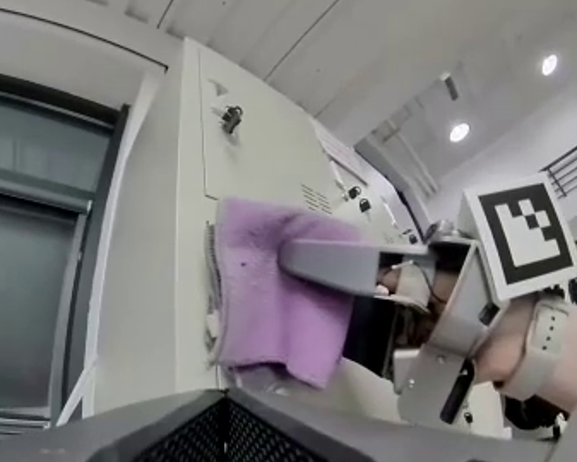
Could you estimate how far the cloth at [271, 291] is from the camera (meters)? The cloth at [271, 291] sits about 0.191 m away.
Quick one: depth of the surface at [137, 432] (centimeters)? About 5.6 cm from the camera.
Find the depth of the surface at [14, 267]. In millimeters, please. It's about 544 mm away.
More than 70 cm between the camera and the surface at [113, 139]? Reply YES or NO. YES
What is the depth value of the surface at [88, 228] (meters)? Looks like 0.739 m.
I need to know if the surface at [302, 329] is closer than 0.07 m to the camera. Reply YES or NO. NO
